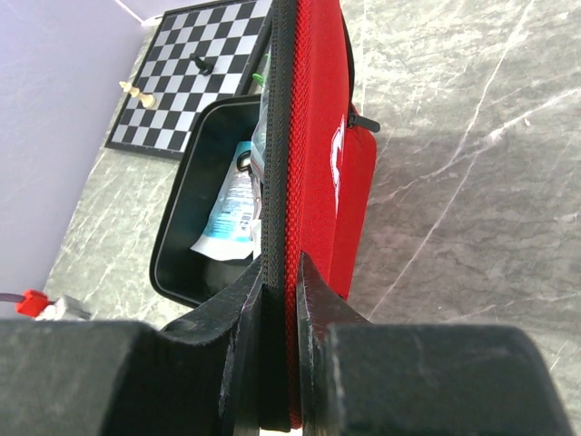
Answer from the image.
Q: How far into the scene is pixel (205, 206), counting from the camera (cm)?
A: about 48.3 cm
Q: How far into the scene is pixel (194, 29), counting from the camera (cm)?
A: about 66.2 cm
Q: How far into the scene is pixel (300, 251), counting from the camera (cm)?
A: about 12.6 cm
Q: How far into the scene is pixel (543, 301), counting from the camera (cm)?
A: about 30.0 cm
Q: How far into the scene is pixel (487, 66), counting from the camera (cm)?
A: about 38.5 cm
Q: How far into the scene is pixel (461, 213), counting from the camera (cm)?
A: about 35.4 cm
Q: How far does the camera sit from pixel (398, 277) (cm)?
A: about 36.5 cm
